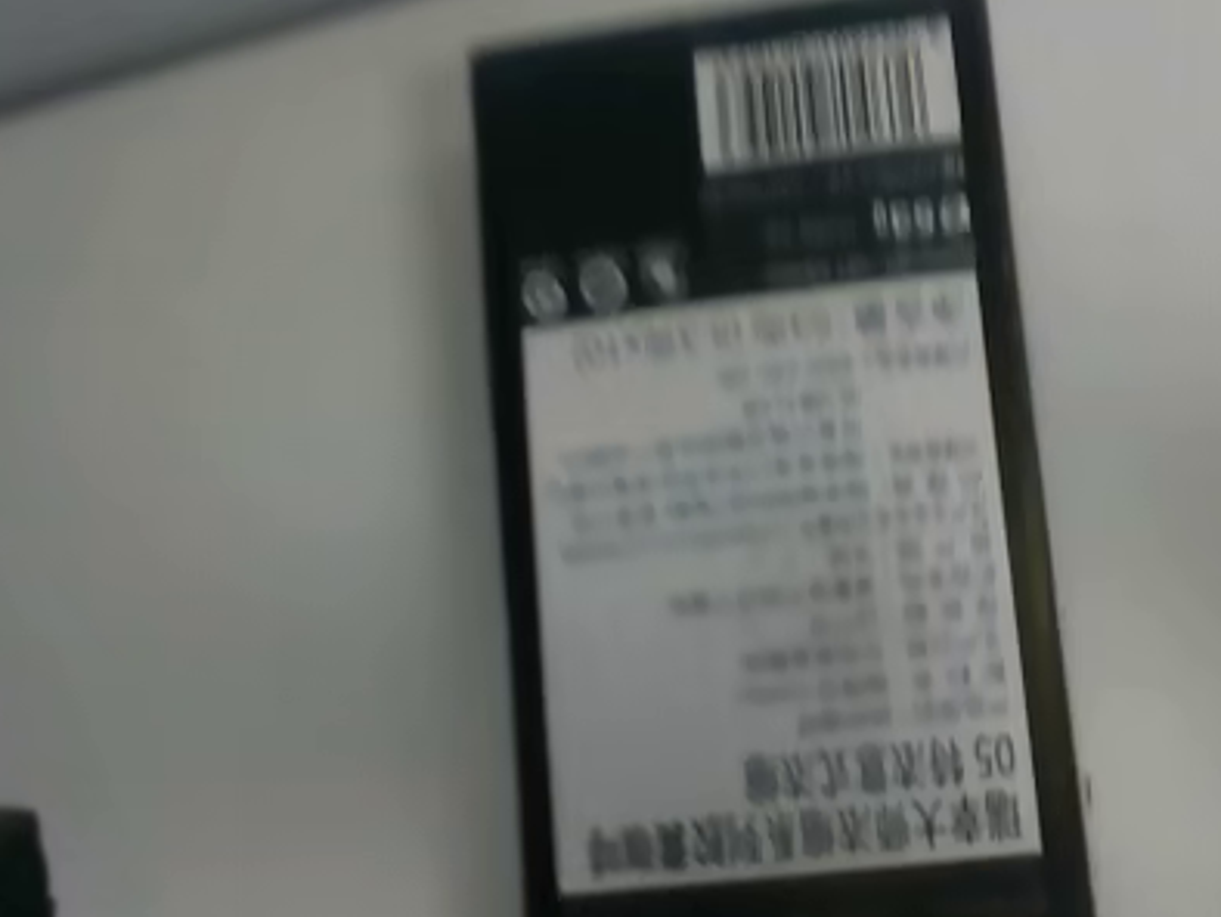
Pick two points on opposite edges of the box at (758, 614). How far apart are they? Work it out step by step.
Real size ≈ 6.4 cm
Edges: (509, 631), (1053, 594)
Apparent size = √((1053 − 509)² + (631 − 594)²) = 545 px
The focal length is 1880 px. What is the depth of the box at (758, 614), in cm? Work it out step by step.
Depth = focal length × real size / apparent size = 1880 × 6.4 / 545 = 22.1 cm
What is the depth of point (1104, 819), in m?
0.247
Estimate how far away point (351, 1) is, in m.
0.279
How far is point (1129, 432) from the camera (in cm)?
25.6
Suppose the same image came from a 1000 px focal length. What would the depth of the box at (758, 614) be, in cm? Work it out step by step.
Depth = focal length × real size / apparent size = 1000 × 6.4 / 545 = 11.7 cm
